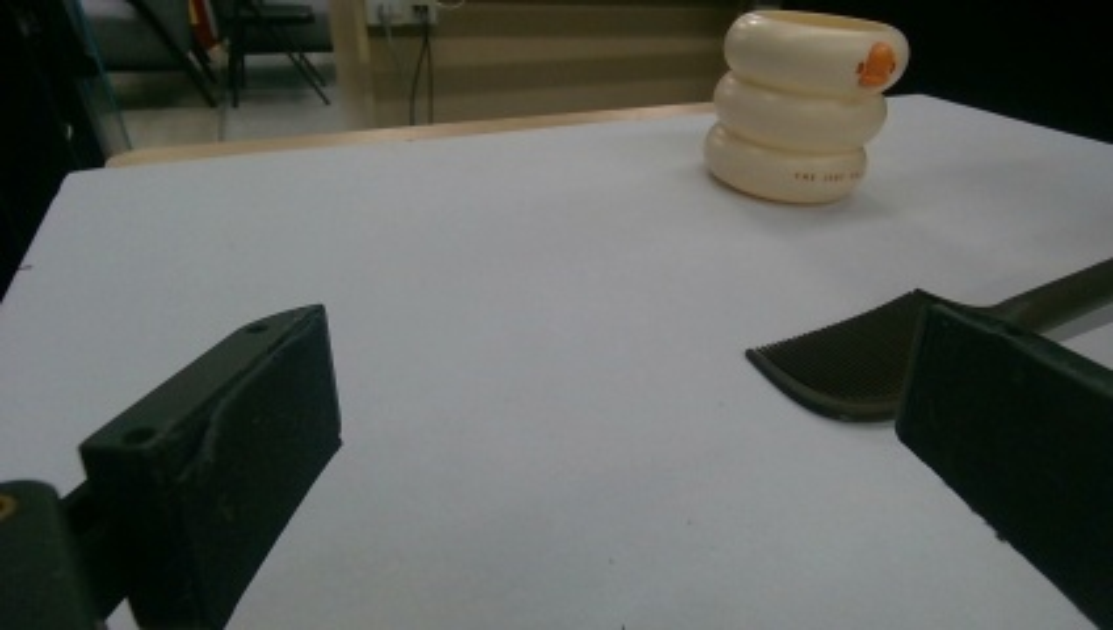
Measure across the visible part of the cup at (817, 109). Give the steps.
Real span ≈ 9.7 cm
Opposite edges: (717, 89), (882, 122)
Apparent span = √((882 - 717)² + (122 - 89)²) = 168 px
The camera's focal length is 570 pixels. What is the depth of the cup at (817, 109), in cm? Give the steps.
Depth = focal length × real span / apparent span = 570 × 9.7 / 168 = 32.9 cm
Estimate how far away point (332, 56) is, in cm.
326.4
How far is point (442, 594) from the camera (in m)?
0.141
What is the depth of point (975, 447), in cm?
7.8
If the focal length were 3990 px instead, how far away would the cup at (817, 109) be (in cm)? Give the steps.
Depth = focal length × real span / apparent span = 3990 × 9.7 / 168 = 230.4 cm
